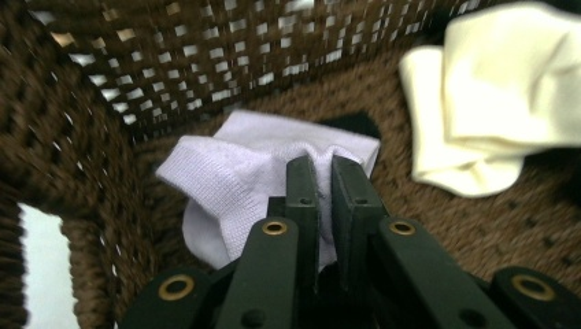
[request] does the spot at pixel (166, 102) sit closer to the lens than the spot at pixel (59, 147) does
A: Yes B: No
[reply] B
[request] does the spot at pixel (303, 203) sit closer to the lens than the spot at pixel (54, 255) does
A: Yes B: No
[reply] A
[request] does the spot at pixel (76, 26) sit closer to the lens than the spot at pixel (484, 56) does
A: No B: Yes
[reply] B
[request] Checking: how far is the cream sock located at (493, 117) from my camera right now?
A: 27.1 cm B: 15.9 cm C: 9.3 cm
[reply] B
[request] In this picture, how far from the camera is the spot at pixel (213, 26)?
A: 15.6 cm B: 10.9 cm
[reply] A
